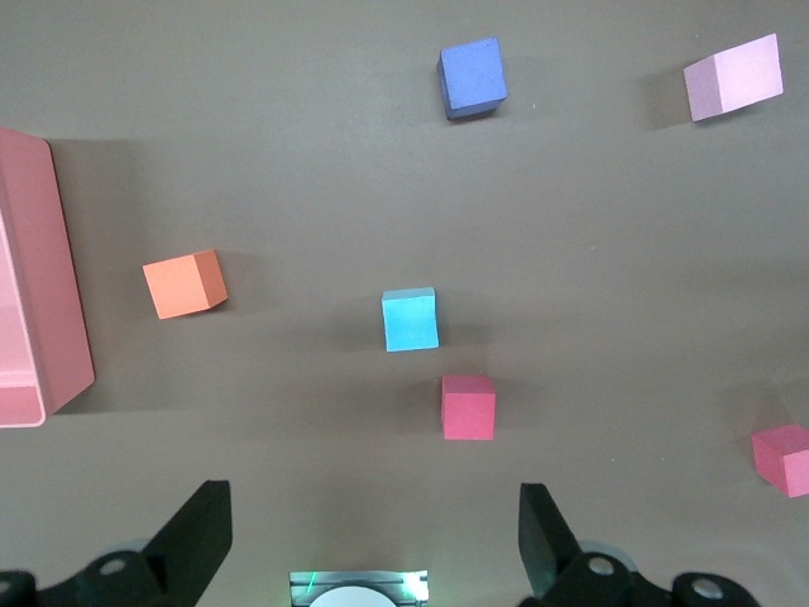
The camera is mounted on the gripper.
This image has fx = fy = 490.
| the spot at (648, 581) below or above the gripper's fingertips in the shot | Below. |
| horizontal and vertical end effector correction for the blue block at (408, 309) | Right: 1.0 centimetres, then up: 2.9 centimetres. |
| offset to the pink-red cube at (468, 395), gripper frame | Right: 7.8 centimetres, then down: 7.1 centimetres, then forward: 39.4 centimetres. |
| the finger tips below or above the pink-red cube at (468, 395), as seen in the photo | Below. |
